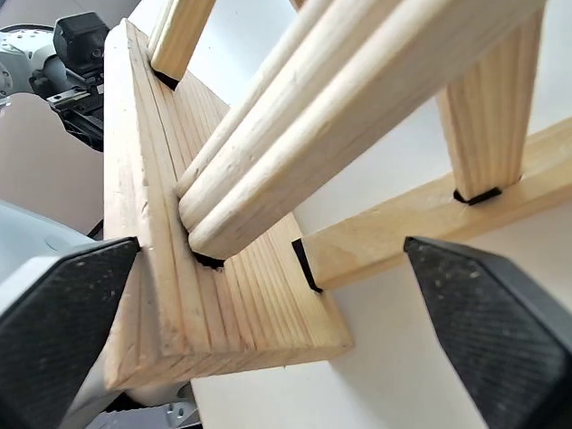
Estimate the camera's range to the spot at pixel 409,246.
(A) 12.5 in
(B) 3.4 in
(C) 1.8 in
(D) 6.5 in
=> B
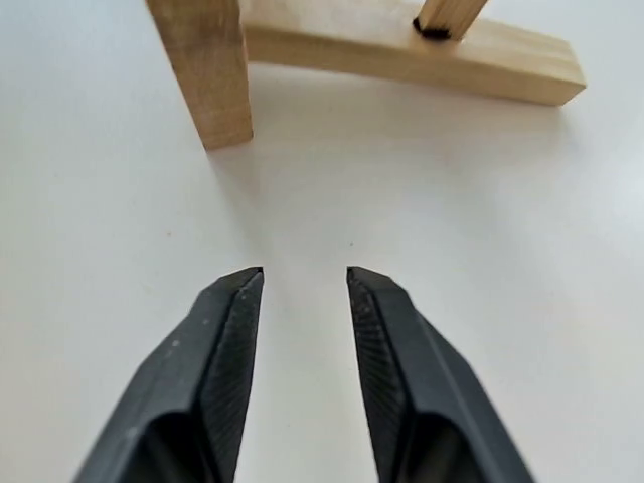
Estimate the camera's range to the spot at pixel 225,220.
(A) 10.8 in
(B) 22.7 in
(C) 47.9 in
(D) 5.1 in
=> D
